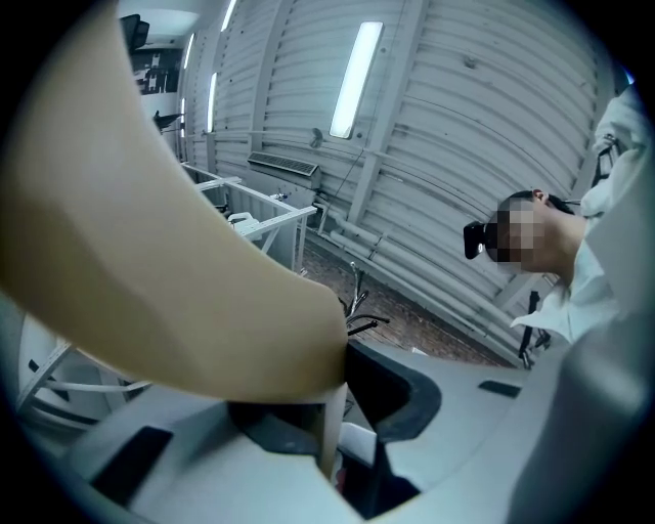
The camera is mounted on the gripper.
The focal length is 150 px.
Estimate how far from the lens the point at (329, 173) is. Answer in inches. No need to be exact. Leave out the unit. 69
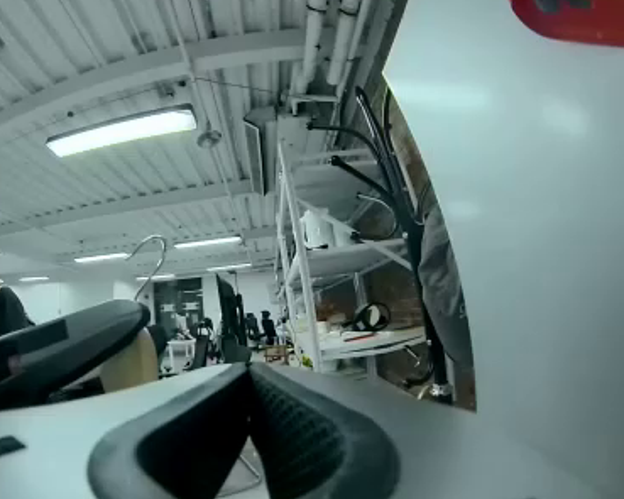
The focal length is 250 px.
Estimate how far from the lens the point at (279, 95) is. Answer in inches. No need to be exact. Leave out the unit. 76
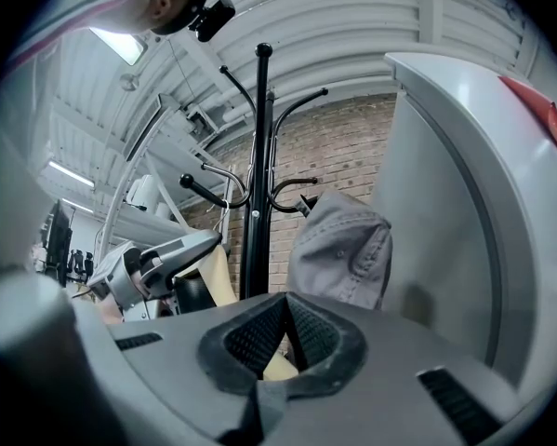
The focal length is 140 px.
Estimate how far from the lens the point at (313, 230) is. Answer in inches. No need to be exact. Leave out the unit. 6
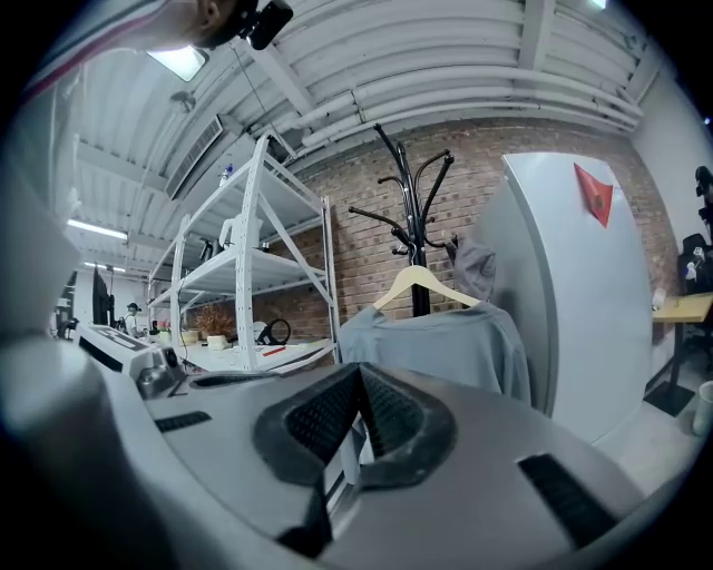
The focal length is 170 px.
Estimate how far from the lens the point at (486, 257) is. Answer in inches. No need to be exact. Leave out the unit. 15
